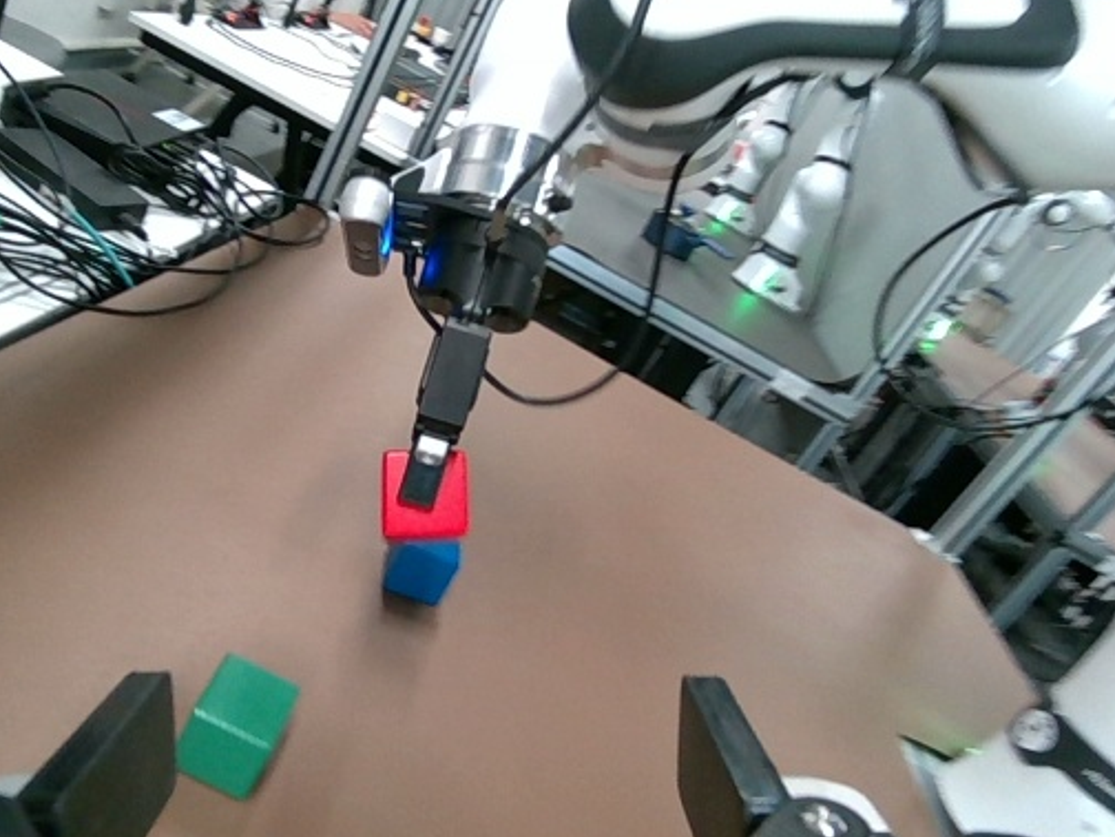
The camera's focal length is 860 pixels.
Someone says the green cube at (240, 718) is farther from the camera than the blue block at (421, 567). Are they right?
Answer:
no
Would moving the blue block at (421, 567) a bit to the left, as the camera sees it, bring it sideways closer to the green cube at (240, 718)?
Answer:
yes
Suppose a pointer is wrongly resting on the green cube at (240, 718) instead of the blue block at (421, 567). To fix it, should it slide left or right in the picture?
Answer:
right
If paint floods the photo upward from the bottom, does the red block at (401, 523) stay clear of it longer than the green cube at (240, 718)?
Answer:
yes
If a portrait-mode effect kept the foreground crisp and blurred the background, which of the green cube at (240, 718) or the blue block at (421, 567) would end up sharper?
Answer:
the green cube
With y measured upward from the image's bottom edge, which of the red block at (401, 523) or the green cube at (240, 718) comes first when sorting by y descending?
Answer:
the red block
